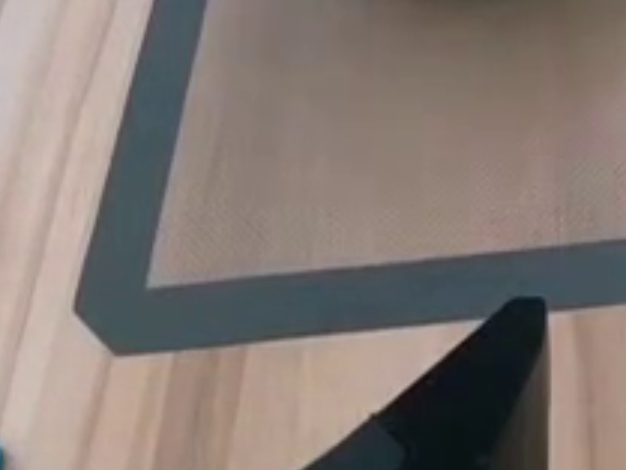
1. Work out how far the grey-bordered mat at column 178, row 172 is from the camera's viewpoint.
Estimated at 0.408 m.
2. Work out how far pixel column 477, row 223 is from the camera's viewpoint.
Estimated at 0.351 m.
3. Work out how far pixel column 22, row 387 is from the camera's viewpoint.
Estimated at 0.374 m.
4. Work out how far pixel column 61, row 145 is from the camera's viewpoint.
Estimated at 0.436 m.
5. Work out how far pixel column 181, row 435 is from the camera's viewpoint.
Estimated at 0.344 m.
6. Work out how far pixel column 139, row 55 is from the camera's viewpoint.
Estimated at 0.452 m.
